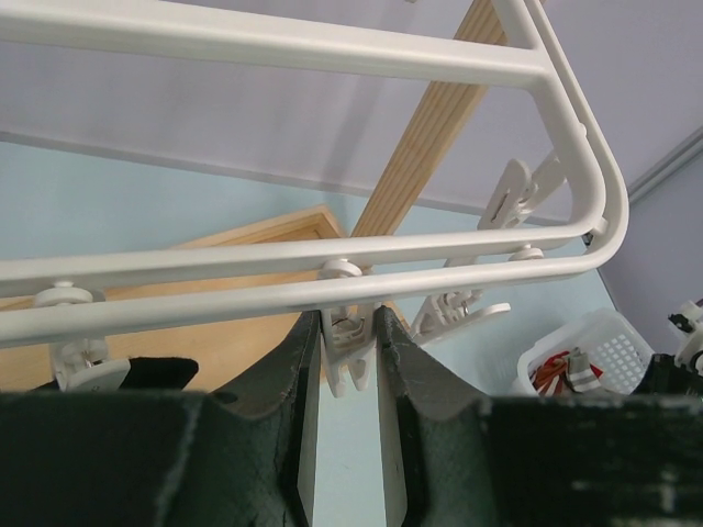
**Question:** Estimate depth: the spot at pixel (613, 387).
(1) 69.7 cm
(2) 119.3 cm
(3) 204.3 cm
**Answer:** 1

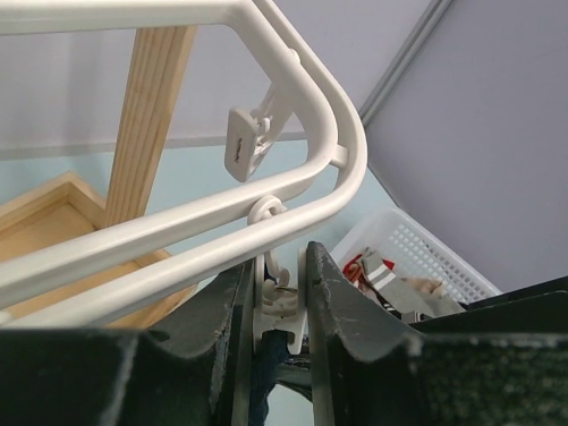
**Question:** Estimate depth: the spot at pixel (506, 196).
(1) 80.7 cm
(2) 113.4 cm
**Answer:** 1

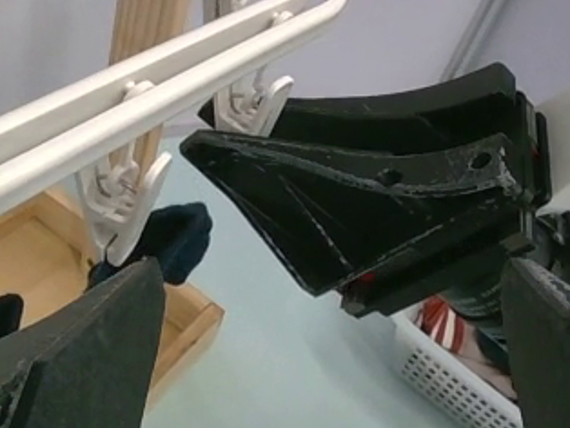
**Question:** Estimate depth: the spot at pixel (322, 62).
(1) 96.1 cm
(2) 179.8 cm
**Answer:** 1

